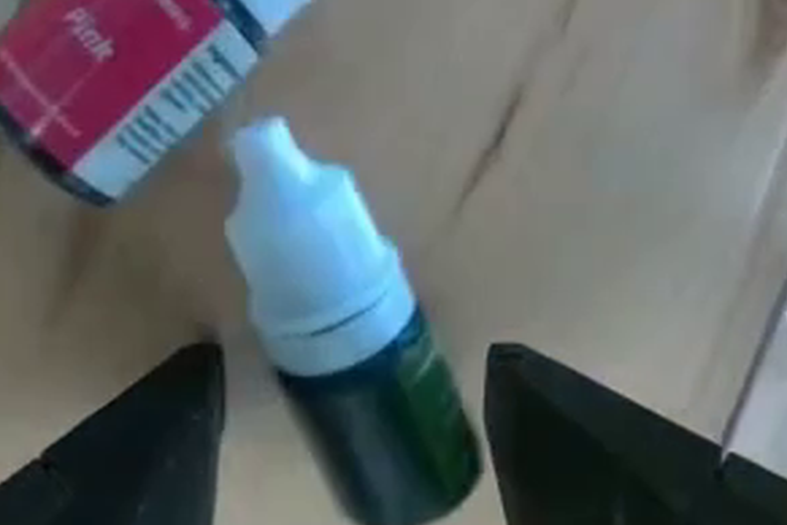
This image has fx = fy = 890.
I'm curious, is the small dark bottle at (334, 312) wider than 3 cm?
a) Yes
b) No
b)
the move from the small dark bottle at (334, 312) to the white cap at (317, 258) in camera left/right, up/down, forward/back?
left by 0.2 cm / up by 0.6 cm / back by 0.1 cm
